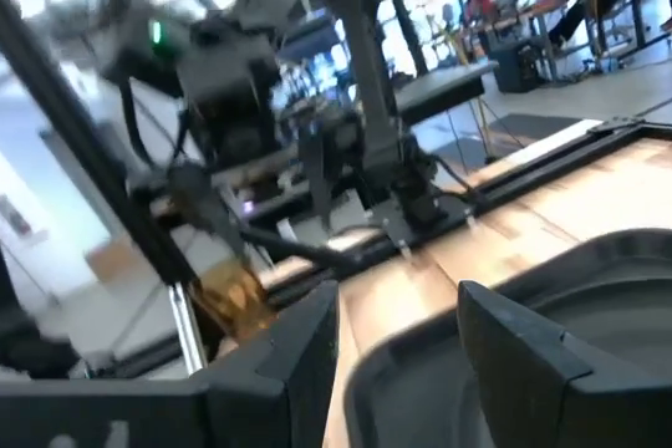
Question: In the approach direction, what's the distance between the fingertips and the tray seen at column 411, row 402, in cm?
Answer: 18.4

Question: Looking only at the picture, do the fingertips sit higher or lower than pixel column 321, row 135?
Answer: lower

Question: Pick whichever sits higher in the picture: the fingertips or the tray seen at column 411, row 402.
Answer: the fingertips

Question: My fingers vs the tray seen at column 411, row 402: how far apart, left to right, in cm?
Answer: 2.9 right

